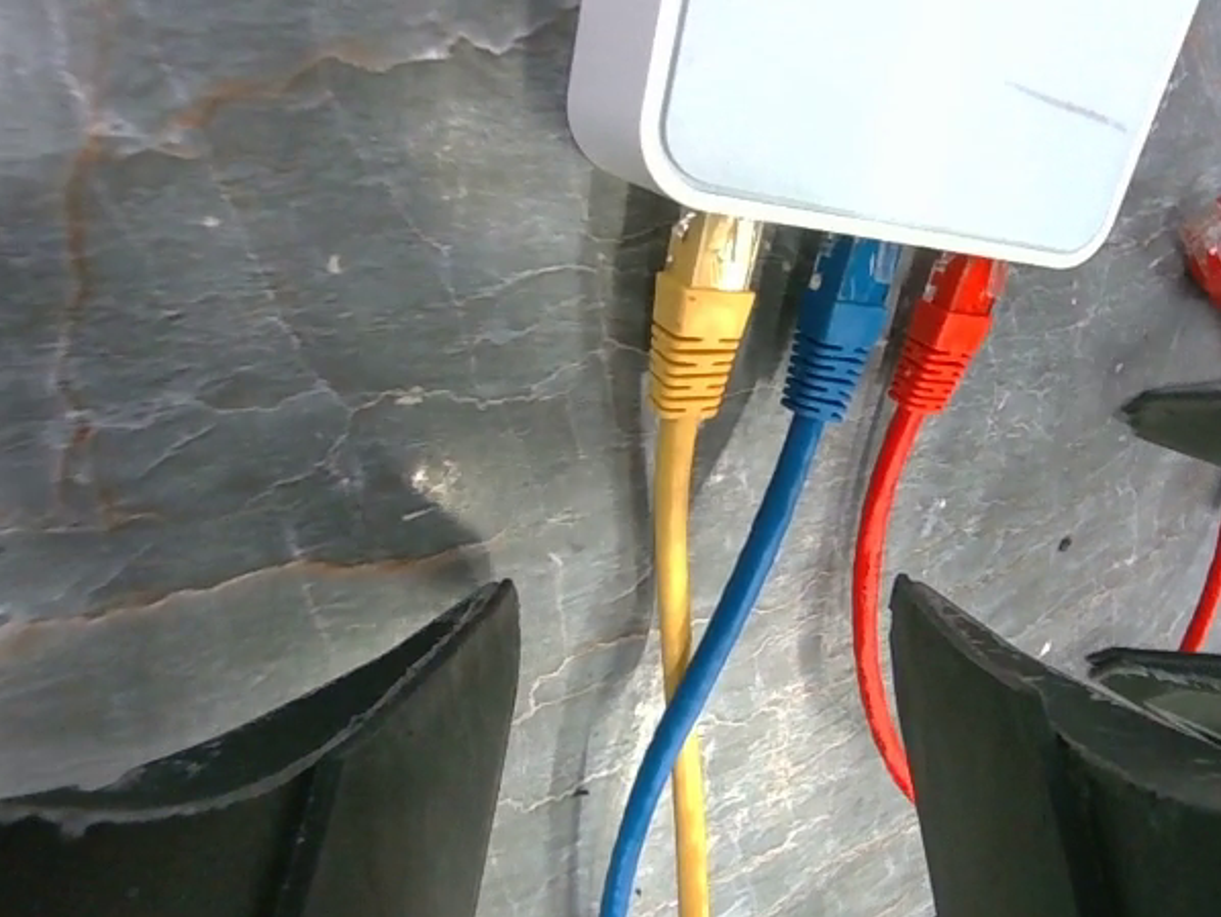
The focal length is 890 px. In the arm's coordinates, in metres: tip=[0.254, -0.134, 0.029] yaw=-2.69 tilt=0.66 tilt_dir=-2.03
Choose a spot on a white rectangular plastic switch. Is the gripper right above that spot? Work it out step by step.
White rectangular plastic switch: pixel (899, 101)
Spot straight below the gripper: (662, 560)
Gap right in the image ≈ 0.031 m
Gap up in the image ≈ 0.076 m
Image right, in the arm's axes = (cos(yaw), sin(yaw)) = (cos(-2.69), sin(-2.69)) = (-0.900, -0.436)
Image up, in the arm's axes = (-sin(yaw), cos(yaw)) = (0.436, -0.900)
Move = gap right × image right + gap up × image up = 0.031 × (-0.900, -0.436) + 0.076 × (0.436, -0.900) = (0.005, -0.082) m
Goal = tip + move = (0.254, -0.134) + (0.005, -0.082) = (0.259, -0.216) m
Distance to move = √(0.005² + (-0.082)²) = 0.082 m
Lined up (within 0.02 m)? 0.082 ≥ 0.02, so no
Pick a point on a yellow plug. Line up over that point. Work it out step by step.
Yellow plug: pixel (701, 315)
Spot straight below the gripper: (662, 560)
Gap right in the image ≈ 0.003 m
Gap up in the image ≈ 0.046 m
Image right, in the arm's axes = (cos(yaw), sin(yaw)) = (cos(-2.69), sin(-2.69)) = (-0.900, -0.436)
Image up, in the arm's axes = (-sin(yaw), cos(yaw)) = (0.436, -0.900)
Move = gap right × image right + gap up × image up = 0.003 × (-0.900, -0.436) + 0.046 × (0.436, -0.900) = (0.017, -0.043) m
Goal = tip + move = (0.254, -0.134) + (0.017, -0.043) = (0.271, -0.177) m
Distance to move = √(0.017² + (-0.043)²) = 0.046 m
Lined up already (within 0.02 m)? 0.046 ≥ 0.02, so no
